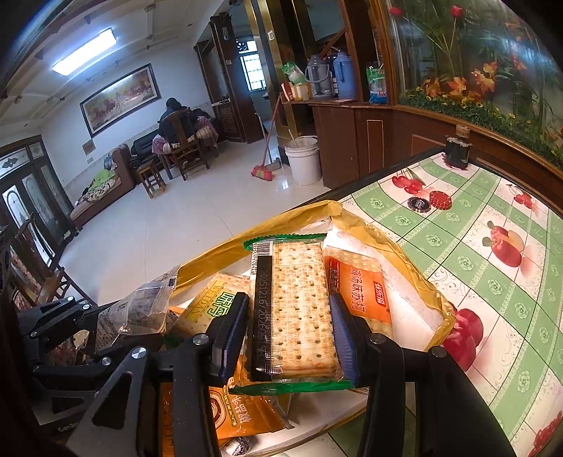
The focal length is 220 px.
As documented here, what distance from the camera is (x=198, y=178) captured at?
2707 millimetres

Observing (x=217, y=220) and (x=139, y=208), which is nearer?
(x=217, y=220)

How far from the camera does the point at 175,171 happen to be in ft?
10.25

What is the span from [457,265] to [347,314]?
0.619 ft

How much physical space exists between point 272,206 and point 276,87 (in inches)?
47.08

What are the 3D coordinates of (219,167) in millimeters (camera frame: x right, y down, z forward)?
(-955, -1051, 2808)

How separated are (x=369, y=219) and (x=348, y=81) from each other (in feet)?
4.50

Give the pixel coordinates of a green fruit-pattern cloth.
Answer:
(493,246)

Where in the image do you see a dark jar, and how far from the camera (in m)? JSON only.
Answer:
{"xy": [457, 149], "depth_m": 0.316}

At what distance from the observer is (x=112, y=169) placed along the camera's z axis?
311.2 centimetres

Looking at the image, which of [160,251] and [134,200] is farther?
[134,200]

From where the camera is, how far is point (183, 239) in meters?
1.70

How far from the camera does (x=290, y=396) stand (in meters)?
0.13

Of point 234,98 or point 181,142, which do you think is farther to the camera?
point 234,98

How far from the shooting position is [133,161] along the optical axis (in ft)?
10.65

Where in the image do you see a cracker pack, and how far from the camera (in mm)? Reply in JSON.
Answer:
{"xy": [296, 302], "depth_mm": 112}

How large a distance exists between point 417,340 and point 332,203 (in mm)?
165

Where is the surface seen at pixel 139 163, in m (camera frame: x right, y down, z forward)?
(-2.886, -1.542, 3.311)

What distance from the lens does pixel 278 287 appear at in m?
0.12

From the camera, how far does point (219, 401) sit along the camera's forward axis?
0.11 metres
